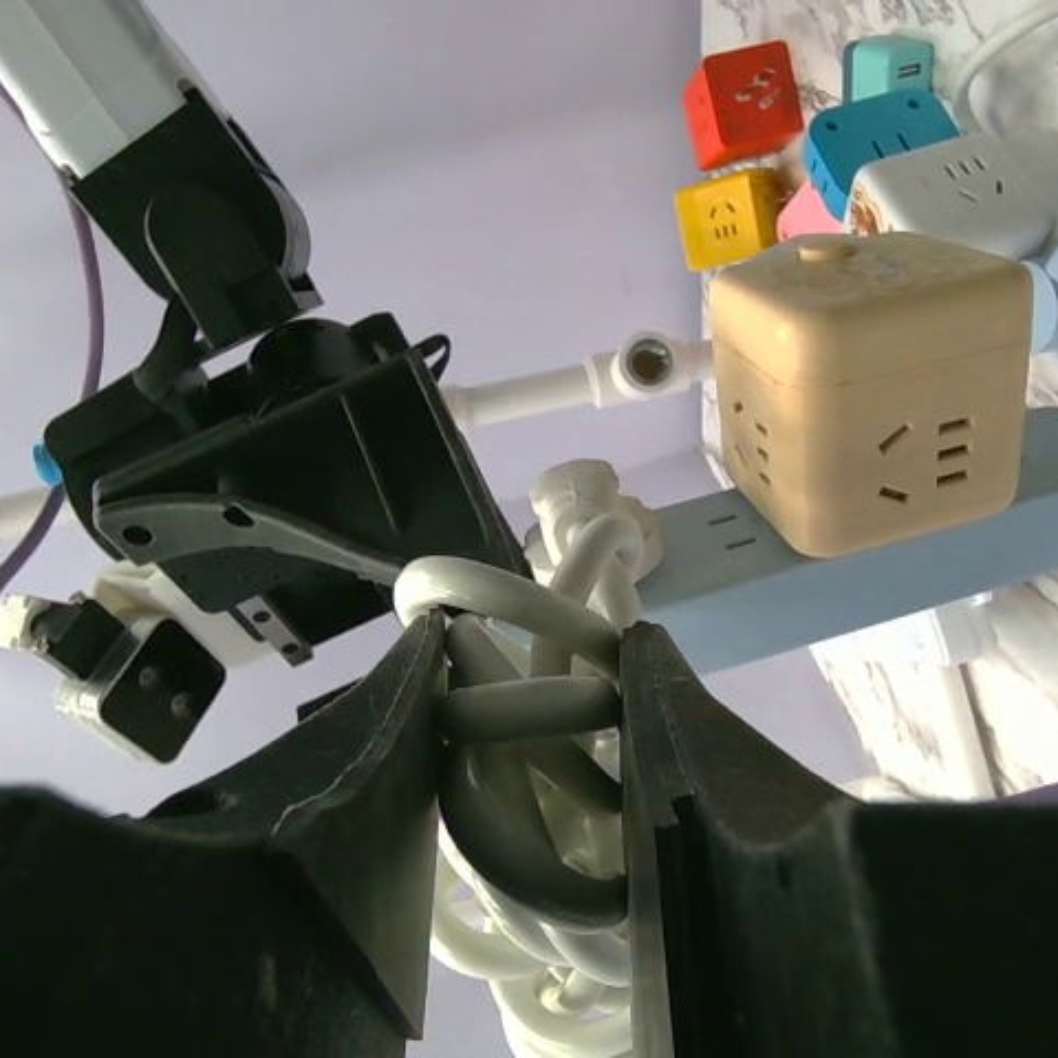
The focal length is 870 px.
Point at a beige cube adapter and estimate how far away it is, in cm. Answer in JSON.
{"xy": [871, 353], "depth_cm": 18.7}
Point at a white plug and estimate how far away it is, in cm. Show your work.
Position in the image: (964, 192)
Opposite edges: (860, 174), (1043, 203)
Size in pixels = sqrt((1043 - 860)**2 + (203 - 174)**2) = 185 px
True size ~ 7.3 cm
Depth = focal length * true size / size in pixels = 870 * 7.3 / 185 = 34.3 cm
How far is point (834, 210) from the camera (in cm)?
38.7
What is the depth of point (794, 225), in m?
0.57
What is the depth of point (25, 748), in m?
0.84
